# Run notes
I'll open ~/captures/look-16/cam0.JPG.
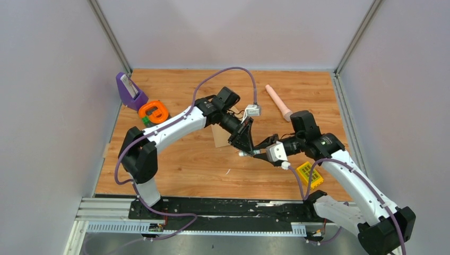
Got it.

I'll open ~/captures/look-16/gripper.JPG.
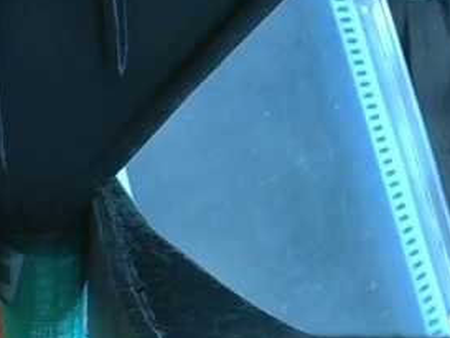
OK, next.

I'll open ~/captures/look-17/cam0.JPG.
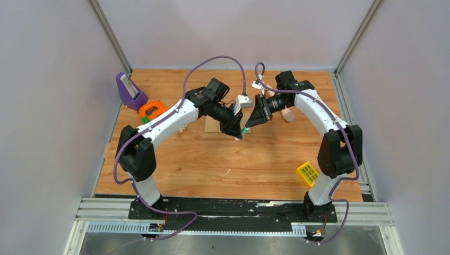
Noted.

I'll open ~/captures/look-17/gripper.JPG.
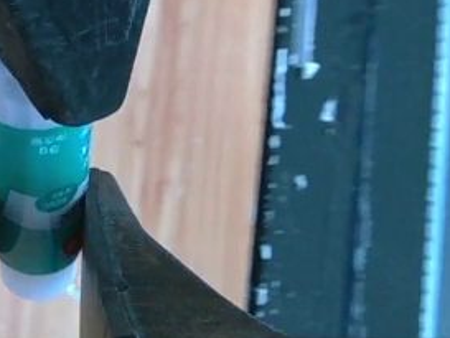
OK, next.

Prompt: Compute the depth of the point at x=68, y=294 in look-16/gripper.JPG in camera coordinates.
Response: Maybe 0.134 meters.

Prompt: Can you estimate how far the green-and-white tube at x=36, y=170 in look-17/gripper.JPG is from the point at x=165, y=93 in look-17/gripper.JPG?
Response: Approximately 0.251 meters.

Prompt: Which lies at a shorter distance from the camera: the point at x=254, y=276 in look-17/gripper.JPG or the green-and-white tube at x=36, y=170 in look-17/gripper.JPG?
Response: The green-and-white tube at x=36, y=170 in look-17/gripper.JPG is closer to the camera.

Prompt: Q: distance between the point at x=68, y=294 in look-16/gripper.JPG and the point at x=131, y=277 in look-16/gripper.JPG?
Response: About 0.048 meters, straight-line.

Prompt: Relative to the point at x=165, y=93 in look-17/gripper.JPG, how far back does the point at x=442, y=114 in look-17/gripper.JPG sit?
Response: Just about 0.113 meters.

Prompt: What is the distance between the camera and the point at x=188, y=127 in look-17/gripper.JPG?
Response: It's roughly 0.368 meters from the lens.

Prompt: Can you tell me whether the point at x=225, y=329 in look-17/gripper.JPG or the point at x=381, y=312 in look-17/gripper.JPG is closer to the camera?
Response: That's the point at x=225, y=329 in look-17/gripper.JPG.

